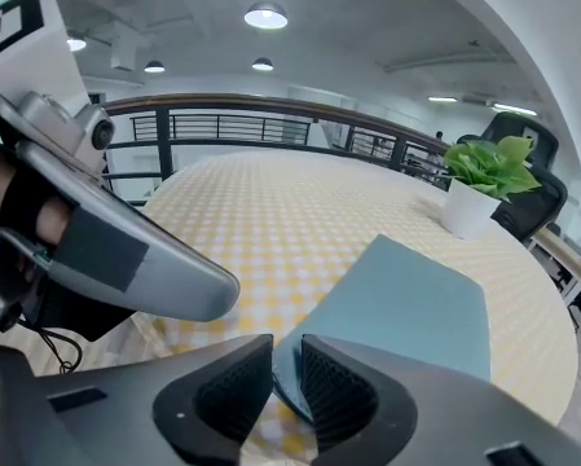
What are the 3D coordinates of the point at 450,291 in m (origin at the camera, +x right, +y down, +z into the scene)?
(0.167, 0.060, 0.164)

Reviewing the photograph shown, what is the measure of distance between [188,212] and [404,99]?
7028 mm

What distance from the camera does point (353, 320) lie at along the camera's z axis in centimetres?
13.0

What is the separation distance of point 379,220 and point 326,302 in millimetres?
220

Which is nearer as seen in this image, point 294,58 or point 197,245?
point 197,245

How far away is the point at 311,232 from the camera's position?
0.245 meters

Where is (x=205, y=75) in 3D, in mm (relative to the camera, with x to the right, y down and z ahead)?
(-2140, -4025, 3961)

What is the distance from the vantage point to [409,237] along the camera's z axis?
0.276 meters

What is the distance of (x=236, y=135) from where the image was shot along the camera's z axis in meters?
5.148

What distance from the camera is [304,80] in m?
4.398

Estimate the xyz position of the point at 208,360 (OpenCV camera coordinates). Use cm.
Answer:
(-3.5, 5.4, 7.0)

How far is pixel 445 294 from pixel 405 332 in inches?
3.18

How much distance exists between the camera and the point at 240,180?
1.286 feet

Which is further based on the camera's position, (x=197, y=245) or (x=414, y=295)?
(x=197, y=245)

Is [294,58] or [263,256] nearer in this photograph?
[263,256]

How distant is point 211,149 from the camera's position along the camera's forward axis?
469.6 cm

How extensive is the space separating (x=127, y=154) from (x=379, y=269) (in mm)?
5627

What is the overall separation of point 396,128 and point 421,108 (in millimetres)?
6210

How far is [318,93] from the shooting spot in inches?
183.24

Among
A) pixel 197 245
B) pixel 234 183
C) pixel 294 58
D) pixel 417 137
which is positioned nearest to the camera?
pixel 197 245

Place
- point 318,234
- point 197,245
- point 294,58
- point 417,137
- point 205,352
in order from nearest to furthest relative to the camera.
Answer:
point 205,352, point 197,245, point 318,234, point 417,137, point 294,58

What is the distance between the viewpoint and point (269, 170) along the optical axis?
486 mm

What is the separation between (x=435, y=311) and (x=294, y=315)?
0.126 metres
